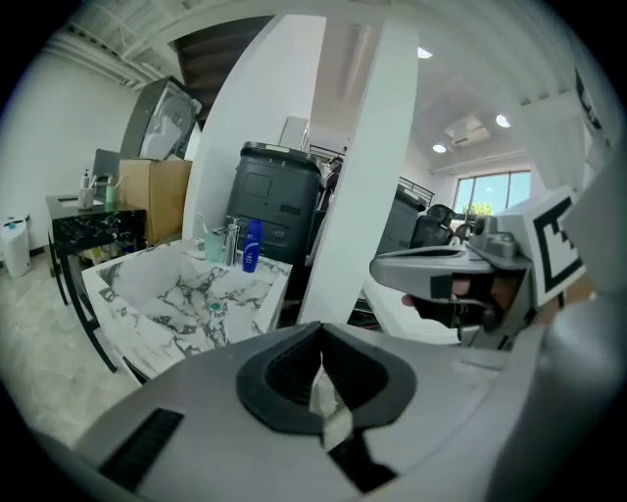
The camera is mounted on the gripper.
Q: Who's farther from the camera here, the blue bottle @ (x=252, y=244) or the point at (x=351, y=328)?
A: The blue bottle @ (x=252, y=244) is further away.
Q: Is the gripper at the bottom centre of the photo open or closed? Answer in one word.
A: Closed
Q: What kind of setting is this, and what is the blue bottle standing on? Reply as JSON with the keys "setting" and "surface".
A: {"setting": "indoor room with a sink", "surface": "back edge of a white marble-patterned sink"}
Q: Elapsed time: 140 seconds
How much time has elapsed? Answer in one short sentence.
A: The elapsed time is 140 seconds.
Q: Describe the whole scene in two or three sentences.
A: A wide-angle view shows a white sink with dark marble-like veins, with a tap, a pale green cup and a blue bottle along its back edge. Behind it are a large dark case, a cardboard box and a black table against pale walls. Grey gripper hardware fills the front of the view, and another gripper-like device with a black and white marker is on the right.
